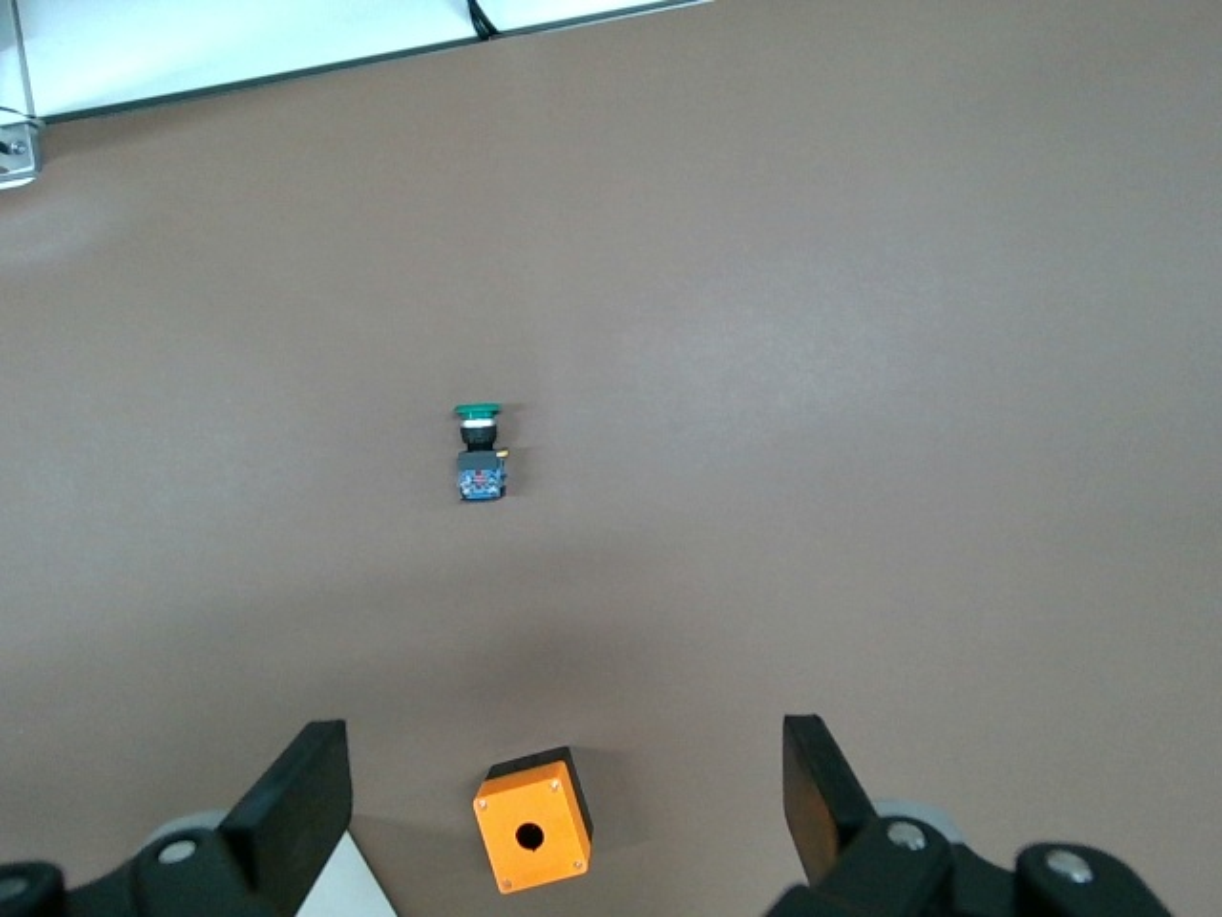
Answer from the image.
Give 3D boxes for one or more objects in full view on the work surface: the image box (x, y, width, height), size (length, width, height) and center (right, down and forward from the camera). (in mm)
orange box: [474, 747, 118, 147], [86, 81, 64], [-57, 286, 597] mm

